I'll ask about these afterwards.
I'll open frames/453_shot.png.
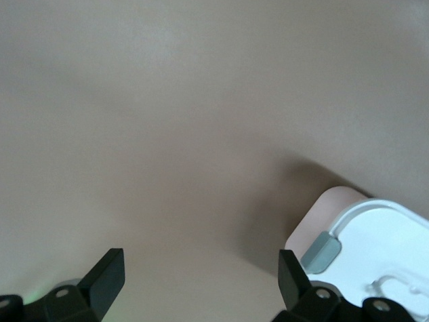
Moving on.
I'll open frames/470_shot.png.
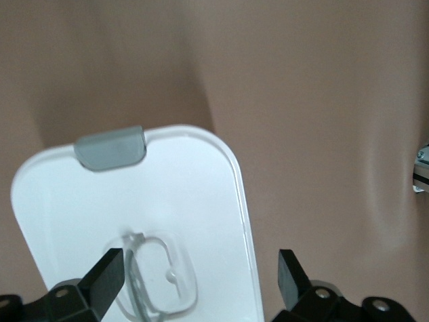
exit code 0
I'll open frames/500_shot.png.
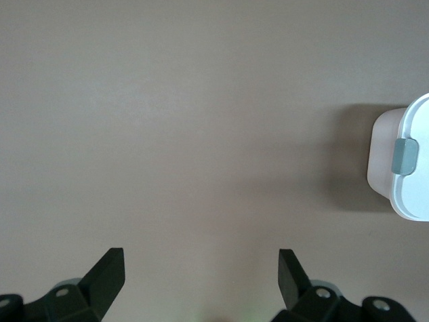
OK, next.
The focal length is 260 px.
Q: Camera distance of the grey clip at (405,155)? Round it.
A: About 18 inches.
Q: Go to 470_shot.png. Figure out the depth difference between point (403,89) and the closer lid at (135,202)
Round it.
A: Point (403,89) sits 6 inches further back.
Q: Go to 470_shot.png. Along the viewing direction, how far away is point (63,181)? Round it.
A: Close to 10 inches.
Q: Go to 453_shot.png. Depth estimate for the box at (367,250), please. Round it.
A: It's about 15 inches away.
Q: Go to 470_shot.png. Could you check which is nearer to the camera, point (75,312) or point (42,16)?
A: Point (75,312) is nearer the lens.
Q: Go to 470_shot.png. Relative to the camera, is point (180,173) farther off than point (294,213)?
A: no
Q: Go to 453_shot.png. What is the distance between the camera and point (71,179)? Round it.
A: It's about 21 inches away.
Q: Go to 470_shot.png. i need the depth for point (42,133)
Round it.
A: Approximately 15 inches.
